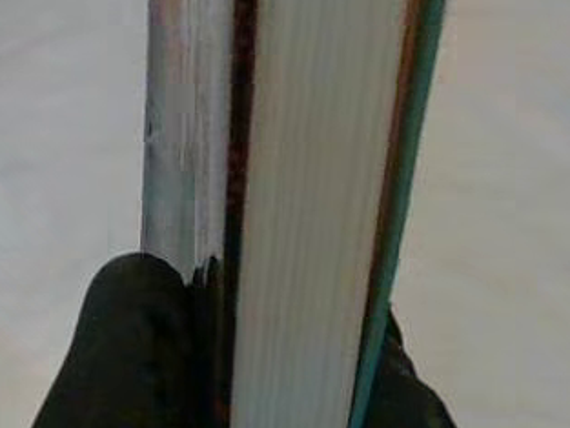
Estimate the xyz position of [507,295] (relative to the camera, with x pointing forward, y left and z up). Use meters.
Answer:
(0.286, -0.080, -0.030)

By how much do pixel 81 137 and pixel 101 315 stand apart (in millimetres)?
305

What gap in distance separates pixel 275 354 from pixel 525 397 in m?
0.22

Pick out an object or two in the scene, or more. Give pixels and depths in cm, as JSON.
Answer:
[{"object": "book", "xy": [312, 157], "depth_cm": 5.7}]

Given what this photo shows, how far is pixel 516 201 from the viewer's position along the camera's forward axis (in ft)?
1.06

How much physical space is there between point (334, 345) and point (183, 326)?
2.0 centimetres

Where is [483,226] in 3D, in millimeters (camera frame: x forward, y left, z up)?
(313, -78, -5)

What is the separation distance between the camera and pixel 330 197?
0.06 m

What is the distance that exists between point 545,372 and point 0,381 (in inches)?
7.47

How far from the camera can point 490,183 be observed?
331 millimetres

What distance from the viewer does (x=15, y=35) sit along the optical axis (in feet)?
1.46

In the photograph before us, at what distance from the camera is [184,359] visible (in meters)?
0.07

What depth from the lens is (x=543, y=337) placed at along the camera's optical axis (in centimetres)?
27.2

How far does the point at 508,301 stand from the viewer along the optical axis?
284mm

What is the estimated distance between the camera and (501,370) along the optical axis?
0.26m
